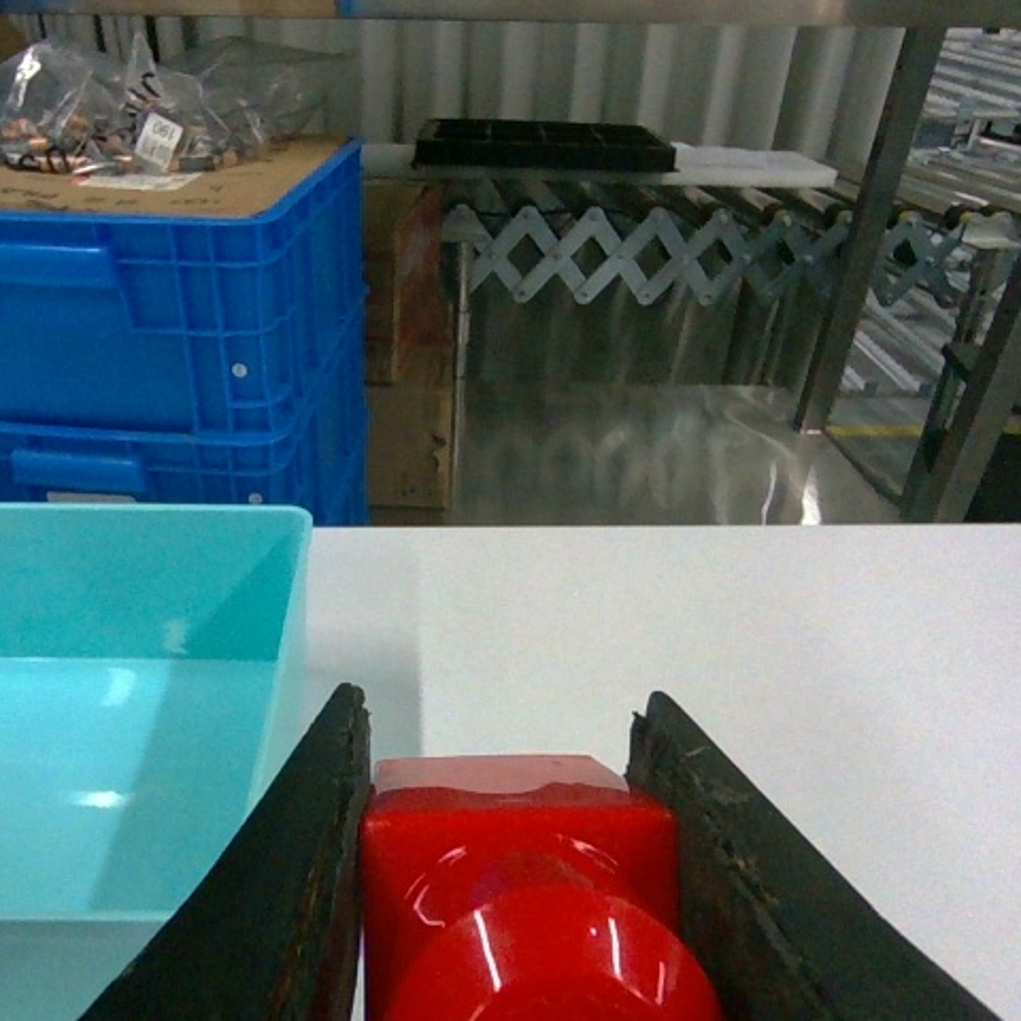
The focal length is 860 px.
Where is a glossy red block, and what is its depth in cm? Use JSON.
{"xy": [520, 873], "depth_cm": 7.7}
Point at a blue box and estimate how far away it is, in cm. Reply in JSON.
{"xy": [147, 324], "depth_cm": 59.7}
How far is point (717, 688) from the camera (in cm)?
49.3
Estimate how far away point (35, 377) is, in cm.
62.9
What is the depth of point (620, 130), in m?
1.68
